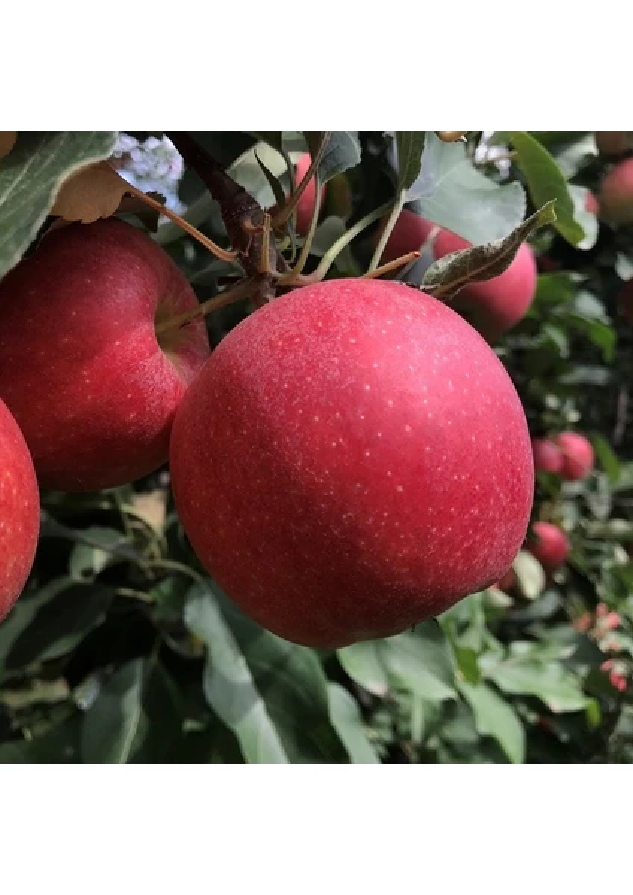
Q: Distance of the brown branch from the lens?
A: 30.1 cm
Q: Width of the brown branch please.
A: 0.9 cm
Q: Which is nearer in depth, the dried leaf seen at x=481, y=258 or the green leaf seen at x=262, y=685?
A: The dried leaf
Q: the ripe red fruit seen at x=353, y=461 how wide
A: 7.5 cm
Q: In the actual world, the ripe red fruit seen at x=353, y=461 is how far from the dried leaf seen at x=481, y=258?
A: 5.6 cm
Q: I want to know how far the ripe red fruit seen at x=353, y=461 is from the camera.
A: 26.6 cm
